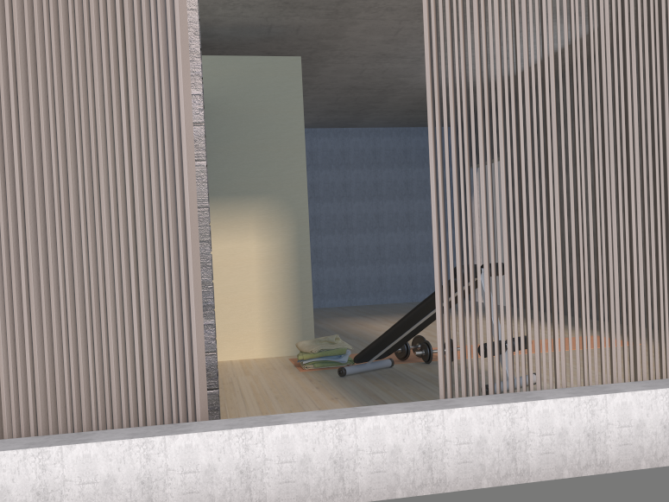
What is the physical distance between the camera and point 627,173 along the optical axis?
10.6 feet

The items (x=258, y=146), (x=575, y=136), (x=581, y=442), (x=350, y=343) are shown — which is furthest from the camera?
(x=350, y=343)

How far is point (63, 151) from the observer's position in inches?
110

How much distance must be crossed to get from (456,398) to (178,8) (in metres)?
1.81

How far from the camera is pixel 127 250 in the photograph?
2.84m

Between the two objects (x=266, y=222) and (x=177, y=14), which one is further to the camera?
(x=266, y=222)

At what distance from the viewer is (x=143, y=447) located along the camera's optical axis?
2.62 metres

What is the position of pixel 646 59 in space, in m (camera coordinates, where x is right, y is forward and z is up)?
(1.31, 3.20, 0.81)

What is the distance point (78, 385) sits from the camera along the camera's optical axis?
2.81 meters

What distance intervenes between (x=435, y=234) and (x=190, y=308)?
0.99 m

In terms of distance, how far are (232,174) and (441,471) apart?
160 inches

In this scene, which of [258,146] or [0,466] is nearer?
[0,466]

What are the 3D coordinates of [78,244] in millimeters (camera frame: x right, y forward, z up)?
(-922, 2801, 21)

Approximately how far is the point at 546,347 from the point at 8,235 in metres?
4.52

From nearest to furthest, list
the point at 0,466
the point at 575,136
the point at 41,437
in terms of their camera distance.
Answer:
the point at 0,466 < the point at 41,437 < the point at 575,136

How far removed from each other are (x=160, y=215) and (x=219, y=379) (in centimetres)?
276

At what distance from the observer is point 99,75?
111 inches

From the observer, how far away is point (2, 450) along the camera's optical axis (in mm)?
2549

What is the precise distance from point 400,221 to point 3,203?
9598 mm

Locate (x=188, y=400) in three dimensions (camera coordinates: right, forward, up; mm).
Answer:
(-541, 2852, -555)

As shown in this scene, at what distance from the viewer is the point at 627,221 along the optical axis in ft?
10.4

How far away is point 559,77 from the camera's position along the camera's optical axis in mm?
3125

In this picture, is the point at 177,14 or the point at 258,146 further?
the point at 258,146
